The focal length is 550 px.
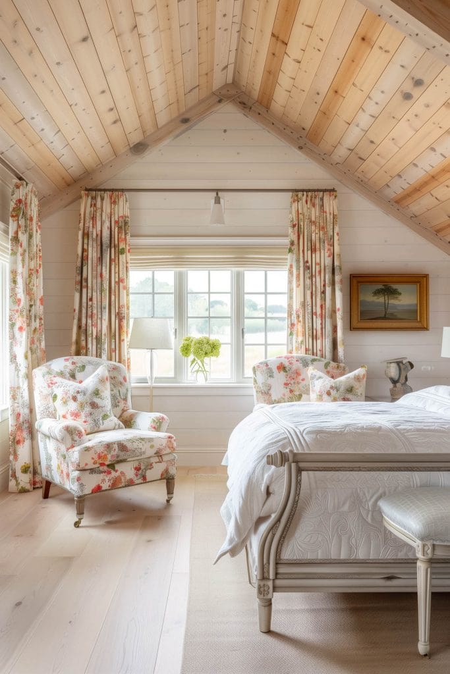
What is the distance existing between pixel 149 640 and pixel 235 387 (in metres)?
3.03

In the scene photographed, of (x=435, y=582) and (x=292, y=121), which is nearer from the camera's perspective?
(x=435, y=582)

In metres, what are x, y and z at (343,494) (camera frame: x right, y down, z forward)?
(0.47, 0.63, 2.20)

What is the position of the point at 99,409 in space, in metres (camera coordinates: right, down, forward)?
(-0.88, 0.51, 3.87)

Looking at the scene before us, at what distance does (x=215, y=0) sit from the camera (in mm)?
3684

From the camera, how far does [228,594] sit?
2.52 meters

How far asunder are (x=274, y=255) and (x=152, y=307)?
1247mm

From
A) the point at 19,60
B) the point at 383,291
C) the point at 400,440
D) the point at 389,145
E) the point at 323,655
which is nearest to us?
the point at 323,655

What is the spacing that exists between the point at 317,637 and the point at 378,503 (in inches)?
22.4

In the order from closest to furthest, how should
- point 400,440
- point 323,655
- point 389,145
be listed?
point 323,655, point 400,440, point 389,145

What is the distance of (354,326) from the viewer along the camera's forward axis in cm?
502

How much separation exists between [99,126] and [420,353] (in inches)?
134

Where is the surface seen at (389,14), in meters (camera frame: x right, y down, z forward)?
(0.77, -1.52, 2.58)

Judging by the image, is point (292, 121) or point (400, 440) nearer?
point (400, 440)

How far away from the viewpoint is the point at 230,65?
4.68 meters

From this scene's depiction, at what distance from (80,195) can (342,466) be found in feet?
12.7

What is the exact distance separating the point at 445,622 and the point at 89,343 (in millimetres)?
3508

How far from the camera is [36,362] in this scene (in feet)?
14.7

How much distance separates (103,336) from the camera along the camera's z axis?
484cm

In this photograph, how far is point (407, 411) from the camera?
10.5ft

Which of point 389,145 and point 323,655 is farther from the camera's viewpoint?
point 389,145

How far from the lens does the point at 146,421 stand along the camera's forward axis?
13.3 ft

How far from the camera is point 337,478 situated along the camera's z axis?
221 cm
